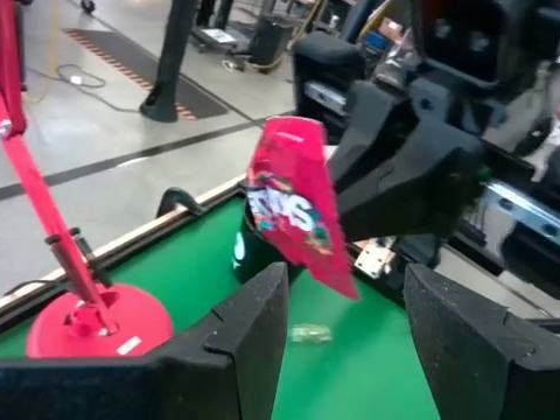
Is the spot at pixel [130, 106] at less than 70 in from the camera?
no
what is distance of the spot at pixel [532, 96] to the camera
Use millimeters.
176 mm
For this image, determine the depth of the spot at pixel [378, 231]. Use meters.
0.171 m
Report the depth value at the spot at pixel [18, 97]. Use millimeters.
362 mm
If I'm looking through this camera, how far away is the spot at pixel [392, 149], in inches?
7.5 in
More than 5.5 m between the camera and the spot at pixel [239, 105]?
no
